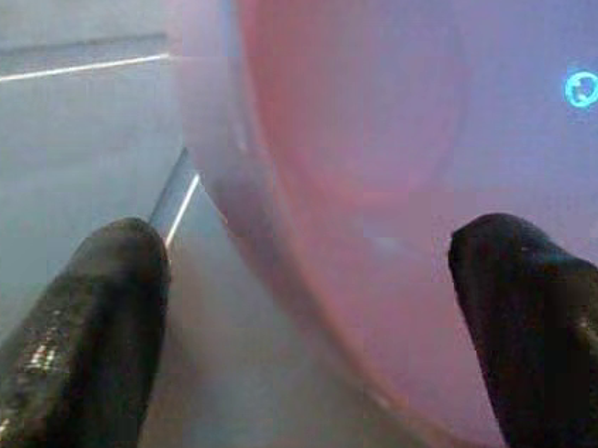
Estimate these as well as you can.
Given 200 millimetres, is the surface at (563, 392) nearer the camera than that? yes
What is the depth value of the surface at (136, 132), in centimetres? Roughly 10.3 centimetres from the viewpoint.
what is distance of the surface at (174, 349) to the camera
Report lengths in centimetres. 9.8 centimetres from the camera.
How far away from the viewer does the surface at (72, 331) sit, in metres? It's 0.067 metres away.
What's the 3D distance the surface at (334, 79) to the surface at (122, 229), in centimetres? Somewhere around 5.7 centimetres.
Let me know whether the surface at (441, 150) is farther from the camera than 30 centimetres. no
